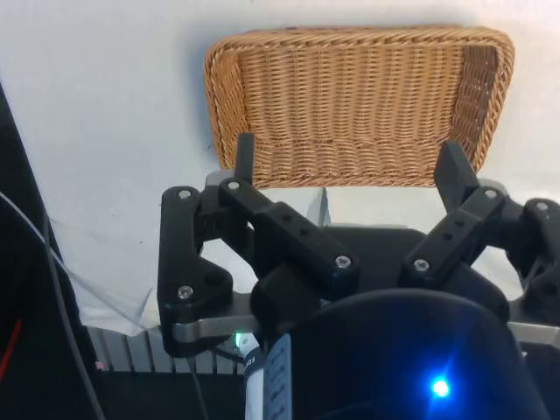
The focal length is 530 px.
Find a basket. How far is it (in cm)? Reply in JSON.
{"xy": [359, 101], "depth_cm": 59.5}
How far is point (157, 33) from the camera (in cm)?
55.3
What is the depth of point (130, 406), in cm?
108.5
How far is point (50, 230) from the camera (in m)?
0.769
